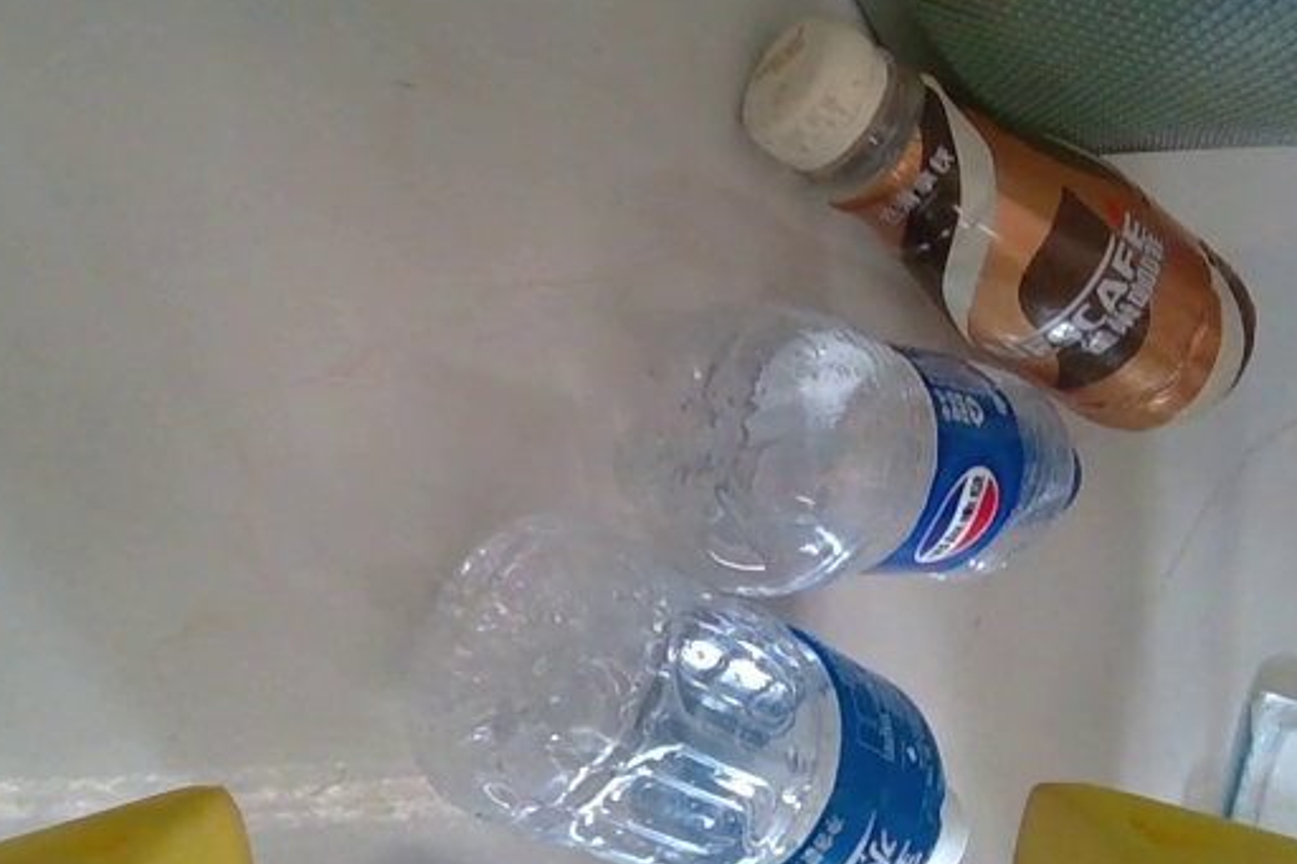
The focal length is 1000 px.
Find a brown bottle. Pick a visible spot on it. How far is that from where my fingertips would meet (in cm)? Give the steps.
Where the fingertips would meet: at (631, 838), depth ≈ 9.4 cm
Brown bottle: at (1050, 259), depth ≈ 24.4 cm
Forward = object depth - fingertip depth = 24.4 - 9.4 = 15.0 cm
Right of the fingertips ≈ 10.6 cm
Down from the fingertips ≈ -8.6 cm
Distance = √(forward² + right² + down²) = √(15.0² + 10.6² + (-8.6)²) = 20.3 cm
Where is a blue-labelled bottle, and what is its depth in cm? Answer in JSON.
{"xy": [632, 715], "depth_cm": 18.1}
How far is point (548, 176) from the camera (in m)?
0.215
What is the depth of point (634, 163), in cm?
22.7
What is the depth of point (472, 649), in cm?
21.3
